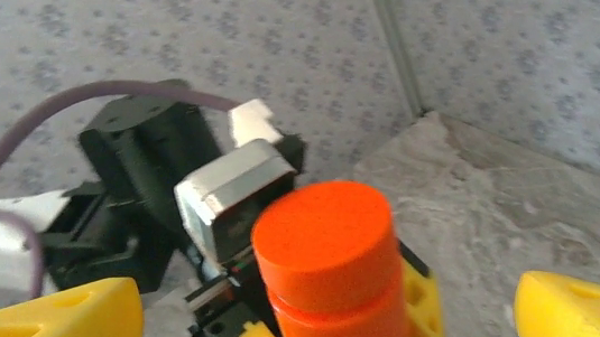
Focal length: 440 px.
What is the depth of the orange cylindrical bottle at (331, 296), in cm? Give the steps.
True span ≈ 4.4 cm
Edge pixels: (274, 308), (401, 283)
Apparent span = sqrt((401 - 274)^2 + (308 - 283)^2) = 129 px
Depth = focal length * true span / apparent span = 440 * 4.4 / 129 = 15.0 cm
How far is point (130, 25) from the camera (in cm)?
69.8
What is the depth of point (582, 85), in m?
0.598
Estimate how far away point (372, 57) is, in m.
0.925
